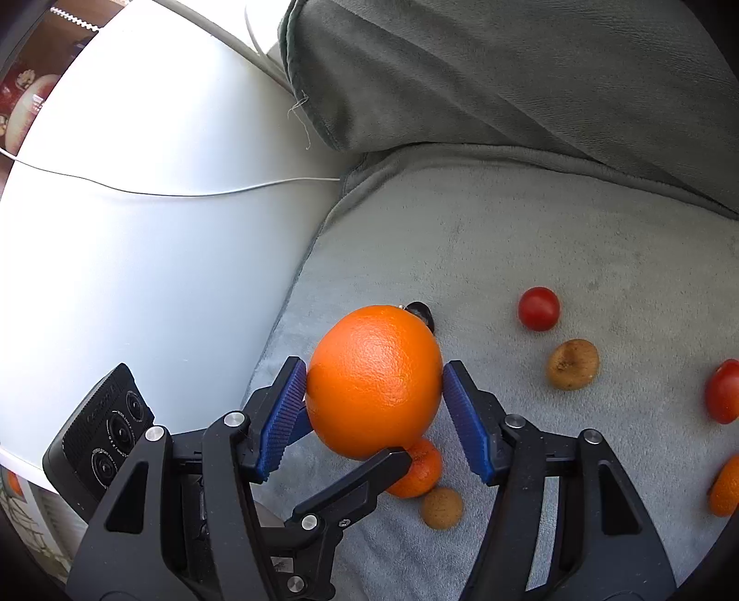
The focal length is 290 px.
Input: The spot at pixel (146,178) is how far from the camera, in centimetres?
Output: roughly 19.4 centimetres
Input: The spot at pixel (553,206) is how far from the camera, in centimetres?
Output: roughly 16.2 centimetres
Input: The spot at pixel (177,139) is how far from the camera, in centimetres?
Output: roughly 20.3 centimetres
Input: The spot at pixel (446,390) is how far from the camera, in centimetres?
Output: roughly 10.7 centimetres
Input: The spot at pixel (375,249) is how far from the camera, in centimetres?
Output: roughly 25.9 centimetres
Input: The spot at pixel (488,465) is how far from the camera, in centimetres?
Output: roughly 6.0 centimetres
